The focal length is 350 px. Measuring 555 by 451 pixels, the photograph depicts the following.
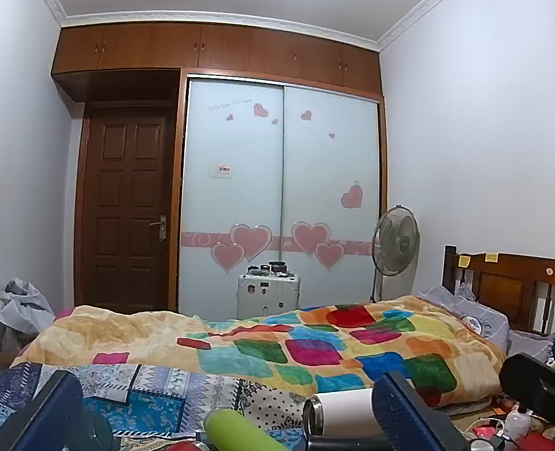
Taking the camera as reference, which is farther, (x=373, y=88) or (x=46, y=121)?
(x=373, y=88)

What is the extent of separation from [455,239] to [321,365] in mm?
1303

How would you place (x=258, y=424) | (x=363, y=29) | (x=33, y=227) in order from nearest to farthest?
(x=258, y=424)
(x=33, y=227)
(x=363, y=29)

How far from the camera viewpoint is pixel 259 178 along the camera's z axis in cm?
239.4

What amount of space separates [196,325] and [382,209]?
1.833 meters

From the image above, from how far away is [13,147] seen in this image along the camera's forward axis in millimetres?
1599

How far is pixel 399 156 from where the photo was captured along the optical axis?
2.414 m

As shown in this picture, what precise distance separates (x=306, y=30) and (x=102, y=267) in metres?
2.561

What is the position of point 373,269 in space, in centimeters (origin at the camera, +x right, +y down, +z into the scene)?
(72.2, 30.9, 253.4)

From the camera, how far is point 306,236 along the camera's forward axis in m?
2.444

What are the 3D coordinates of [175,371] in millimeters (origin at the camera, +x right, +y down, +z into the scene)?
(-216, 313, 681)

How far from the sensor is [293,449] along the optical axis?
1.434 ft

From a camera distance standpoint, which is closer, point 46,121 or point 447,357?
point 447,357

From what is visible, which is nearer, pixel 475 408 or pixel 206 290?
pixel 475 408

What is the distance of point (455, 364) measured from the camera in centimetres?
93.5

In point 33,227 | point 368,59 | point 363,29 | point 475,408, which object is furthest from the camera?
point 368,59

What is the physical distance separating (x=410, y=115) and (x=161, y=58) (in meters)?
1.784

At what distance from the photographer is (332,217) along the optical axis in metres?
2.490

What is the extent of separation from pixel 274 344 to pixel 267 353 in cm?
7.7

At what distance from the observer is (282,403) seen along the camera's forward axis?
0.693 m

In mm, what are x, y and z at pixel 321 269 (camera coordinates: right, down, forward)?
(316, 307, 2453)

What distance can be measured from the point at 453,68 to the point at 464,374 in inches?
66.58

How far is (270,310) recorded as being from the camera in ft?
6.461
